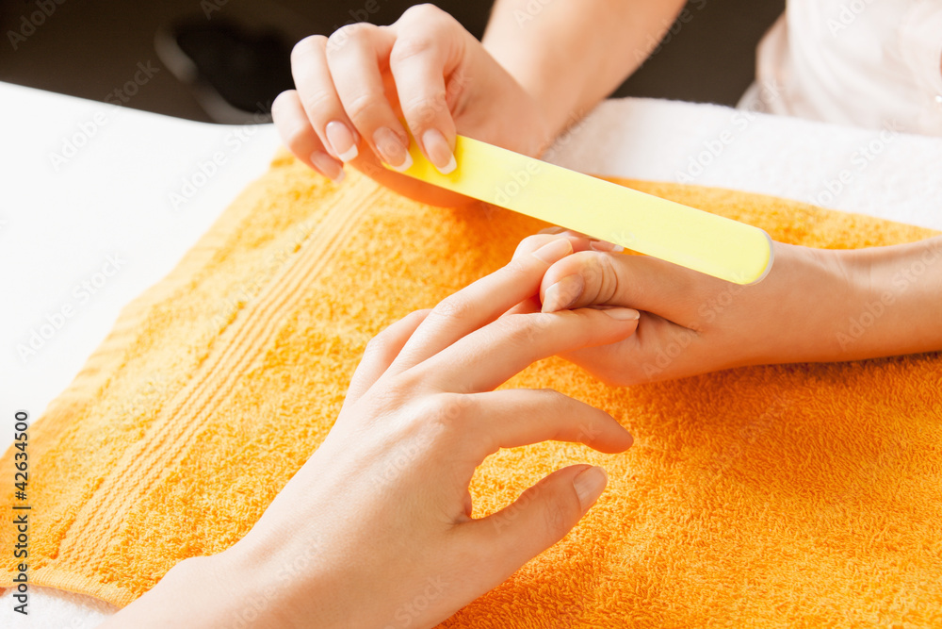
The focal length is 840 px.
In the real world, how wide is the yellow nail file at (602, 209)? In cm, please.
Answer:
2.1 cm
